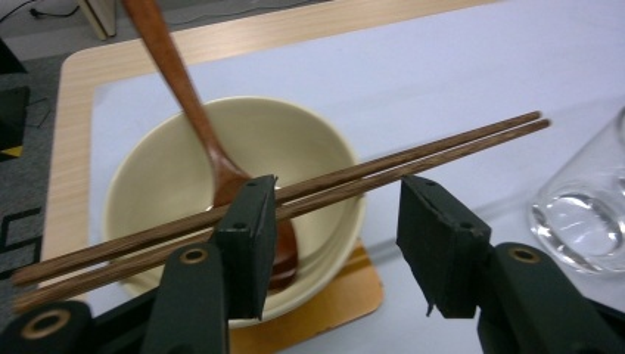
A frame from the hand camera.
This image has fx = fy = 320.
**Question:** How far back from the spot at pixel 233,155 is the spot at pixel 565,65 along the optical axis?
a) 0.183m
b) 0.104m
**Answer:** b) 0.104m

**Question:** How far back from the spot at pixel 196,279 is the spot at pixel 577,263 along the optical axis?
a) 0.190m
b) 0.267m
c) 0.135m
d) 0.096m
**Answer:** c) 0.135m

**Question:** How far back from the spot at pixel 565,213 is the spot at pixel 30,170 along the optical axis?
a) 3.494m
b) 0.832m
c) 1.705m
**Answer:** b) 0.832m

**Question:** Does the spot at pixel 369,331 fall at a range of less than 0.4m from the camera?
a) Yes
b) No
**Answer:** a) Yes

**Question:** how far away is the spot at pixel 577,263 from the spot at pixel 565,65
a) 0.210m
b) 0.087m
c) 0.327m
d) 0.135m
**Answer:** a) 0.210m

